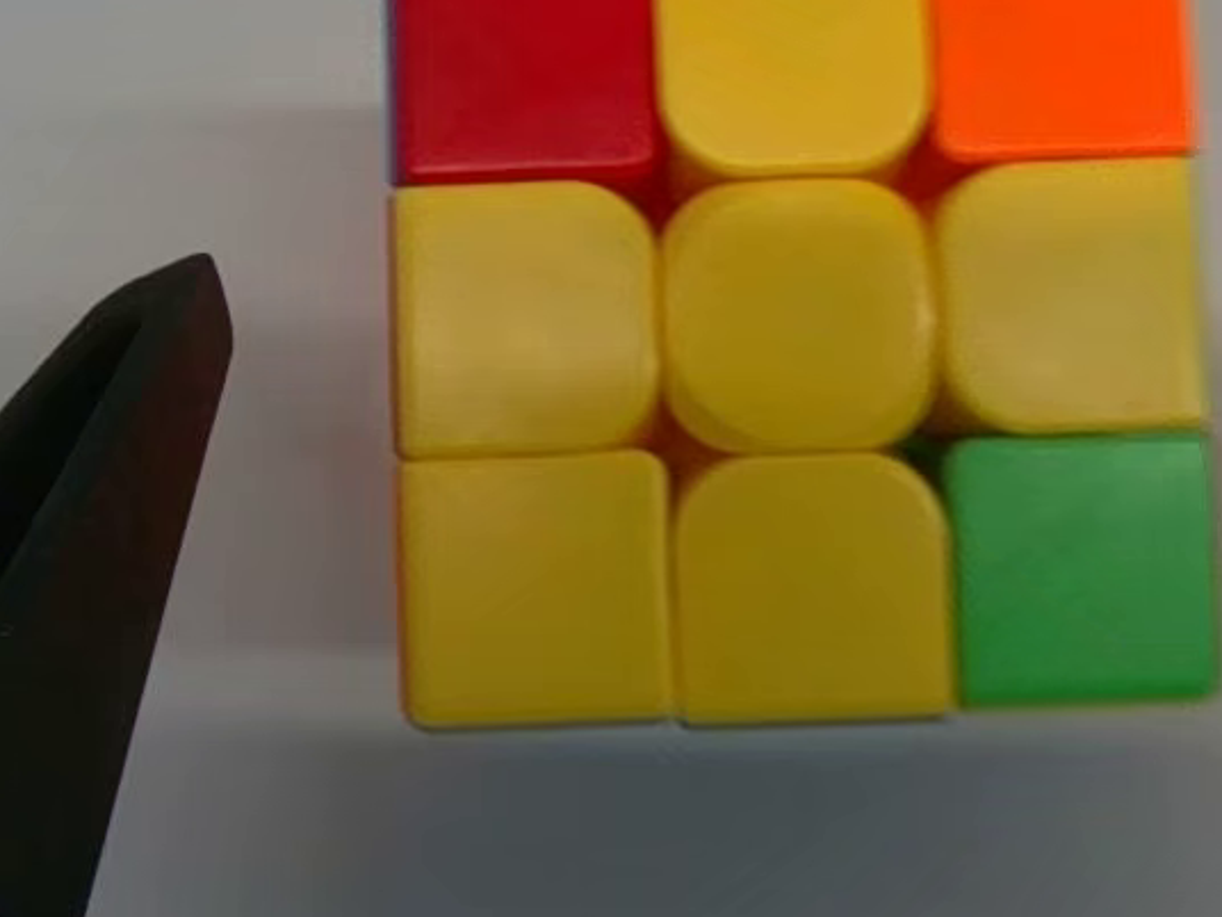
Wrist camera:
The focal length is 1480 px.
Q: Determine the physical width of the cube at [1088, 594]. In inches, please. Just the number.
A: 0.7
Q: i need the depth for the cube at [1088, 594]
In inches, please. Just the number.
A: 4.1
